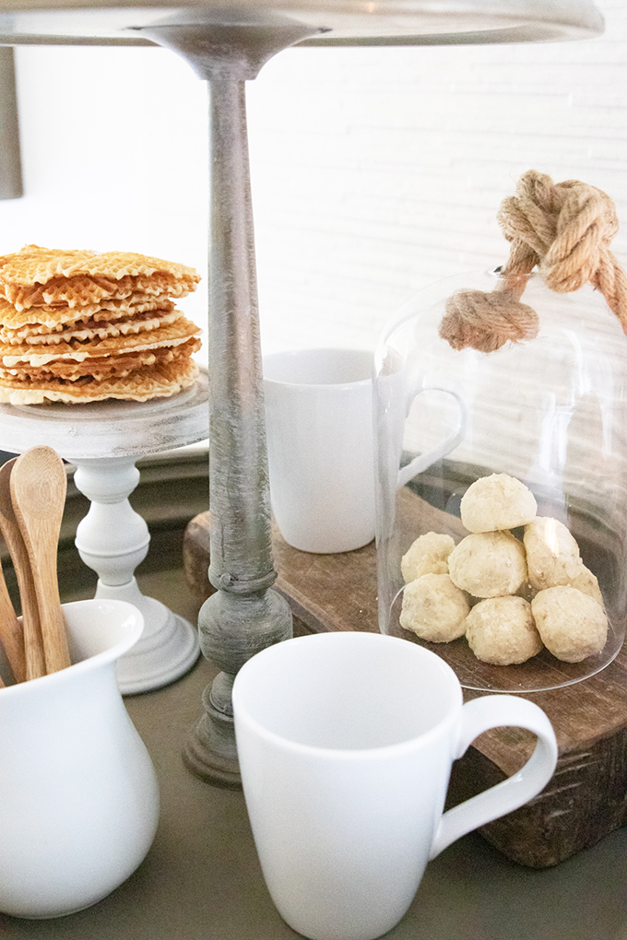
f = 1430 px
What's the actual width across the coconut snowball cookie at (489, 564) in millimetres?
~36 millimeters.
What length does the metal pedestal column have in millimetres?
~331 millimeters.
What does the mug rim at (355, 751) measure lengthwise in millimetres?
~84 millimeters.
Width across the pile of white cookie at (503, 582), please. Give it in millimetres.
~97 millimeters.
What distance separates the wooden spoon at (43, 541) from the camera in millimetres?
~599 millimeters.
